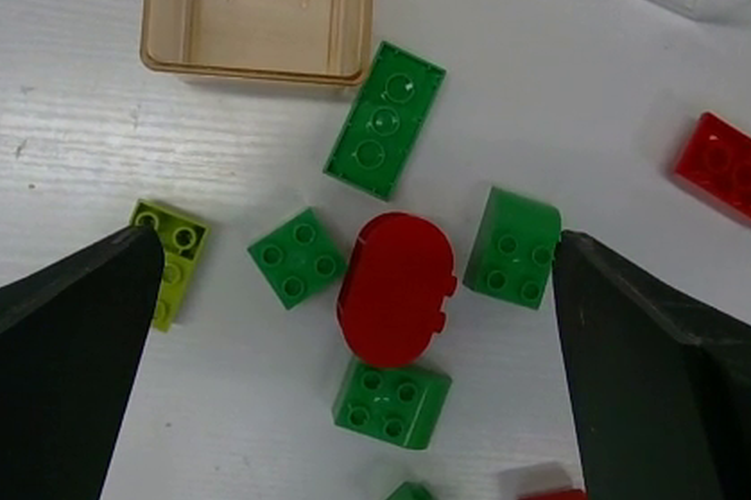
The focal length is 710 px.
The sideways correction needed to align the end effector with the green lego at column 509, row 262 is 0.065 meters right.
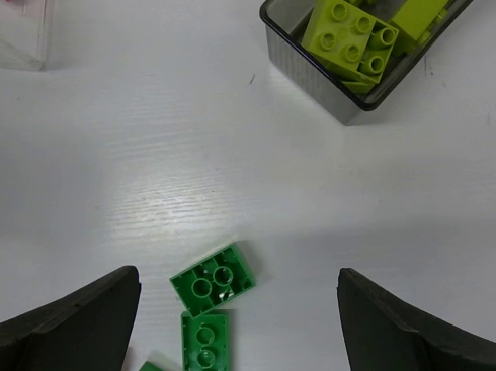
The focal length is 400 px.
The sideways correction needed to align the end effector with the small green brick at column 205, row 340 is 0.026 meters left.
